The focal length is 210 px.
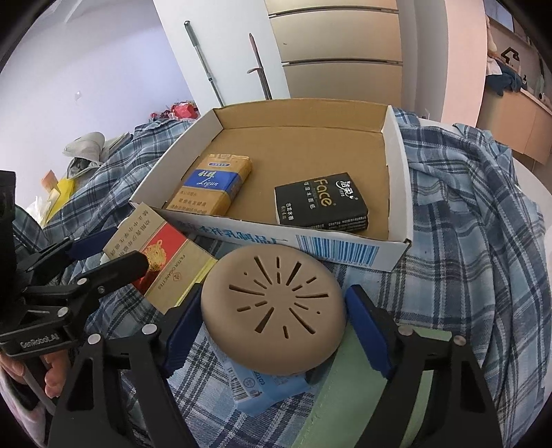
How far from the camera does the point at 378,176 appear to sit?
177 mm

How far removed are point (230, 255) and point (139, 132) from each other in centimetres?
41.7

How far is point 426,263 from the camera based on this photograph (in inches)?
4.85

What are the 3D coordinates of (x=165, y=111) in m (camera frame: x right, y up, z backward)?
(-1.521, 1.647, -2.323)

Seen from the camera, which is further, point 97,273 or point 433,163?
point 433,163

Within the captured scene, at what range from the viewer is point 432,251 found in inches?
4.98

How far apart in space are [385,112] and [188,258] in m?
0.250

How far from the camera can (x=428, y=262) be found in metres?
0.123

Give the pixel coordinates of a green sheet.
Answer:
[362,407]

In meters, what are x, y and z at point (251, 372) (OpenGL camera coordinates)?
(-0.012, -0.071, -0.088)

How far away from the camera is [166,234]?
0.473 ft

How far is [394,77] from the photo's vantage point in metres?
0.600

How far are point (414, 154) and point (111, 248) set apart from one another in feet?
0.996

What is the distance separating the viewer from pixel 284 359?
3.19 inches

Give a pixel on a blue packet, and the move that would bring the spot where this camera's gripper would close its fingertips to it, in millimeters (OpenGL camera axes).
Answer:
(269,389), offset (-4, -43, 46)

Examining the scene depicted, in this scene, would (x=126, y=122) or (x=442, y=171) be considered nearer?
(x=442, y=171)

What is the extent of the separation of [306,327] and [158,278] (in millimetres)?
105

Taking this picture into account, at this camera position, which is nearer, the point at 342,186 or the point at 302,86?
the point at 342,186

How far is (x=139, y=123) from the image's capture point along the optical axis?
7.030ft
